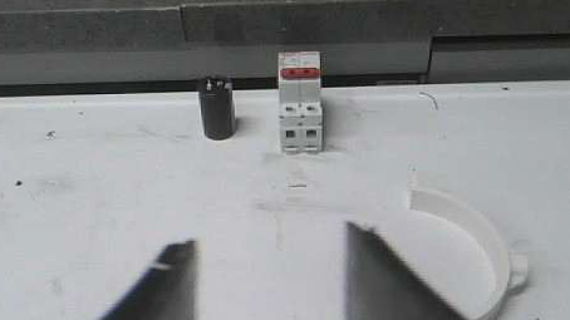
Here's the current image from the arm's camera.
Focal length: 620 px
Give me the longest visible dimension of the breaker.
8.3 cm.
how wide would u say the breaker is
3.4 cm.
